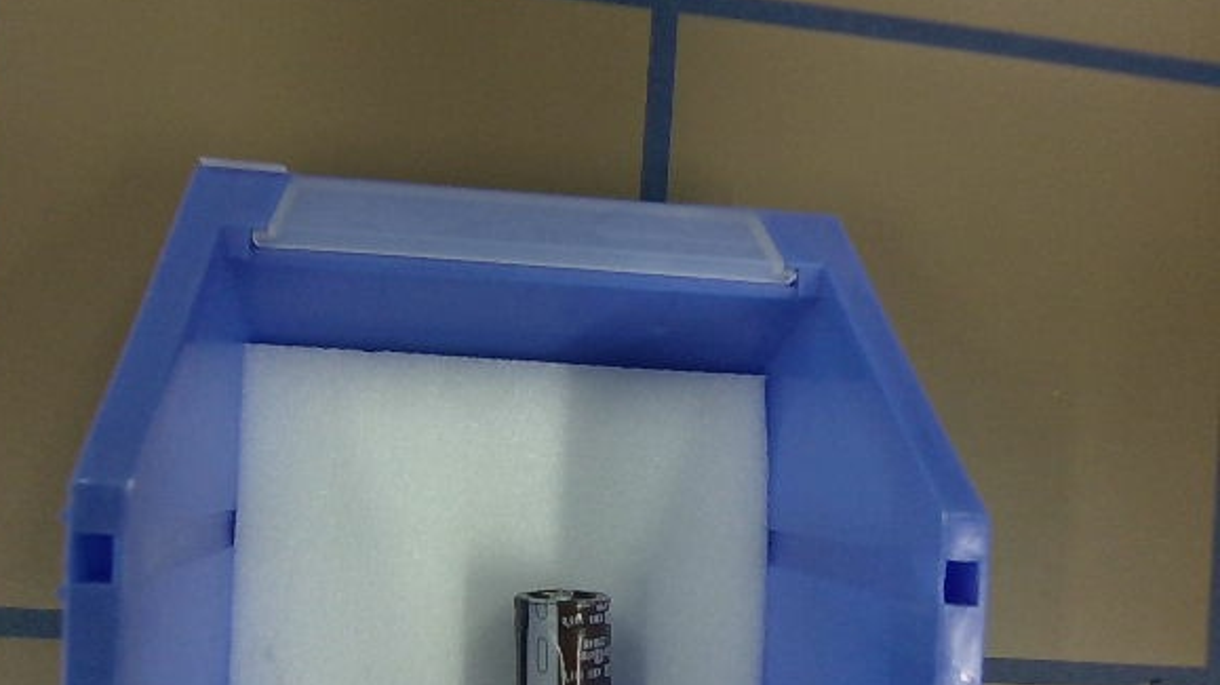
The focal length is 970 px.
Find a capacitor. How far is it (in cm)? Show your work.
Position in the image: (561, 627)
Edges: (517, 679), (610, 679)
Size in pixels = 610 − 517 = 93 px
Actual size ≈ 2.9 cm
Distance = focal length × actual size / size in pixels = 970 × 2.9 / 93 = 30.2 cm
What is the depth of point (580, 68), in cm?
34.3
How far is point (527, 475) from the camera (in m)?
0.329
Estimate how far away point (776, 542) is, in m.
0.328
